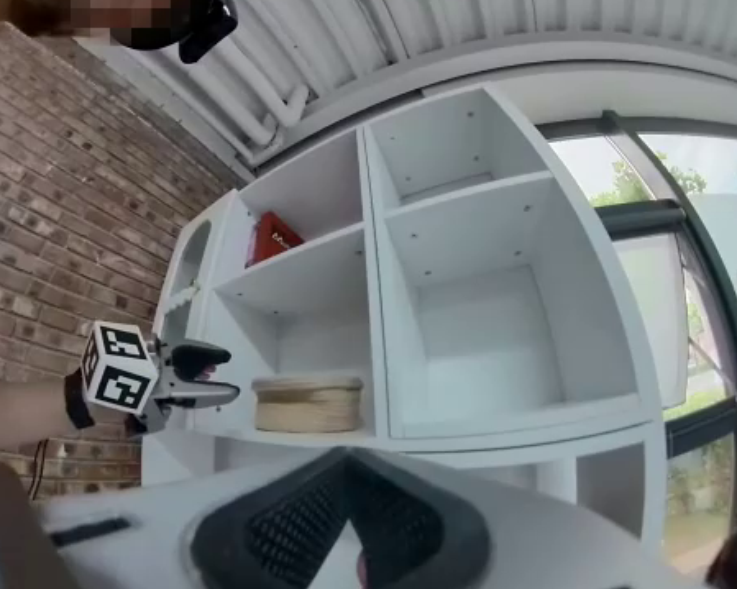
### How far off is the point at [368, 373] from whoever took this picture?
about 54.0 cm

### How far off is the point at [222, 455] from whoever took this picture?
about 63.0 cm

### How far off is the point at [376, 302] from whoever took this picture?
about 32.5 cm

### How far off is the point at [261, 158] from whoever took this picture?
about 115.4 cm

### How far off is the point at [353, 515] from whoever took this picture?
about 8.4 cm

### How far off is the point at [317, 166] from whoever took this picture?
about 60.8 cm

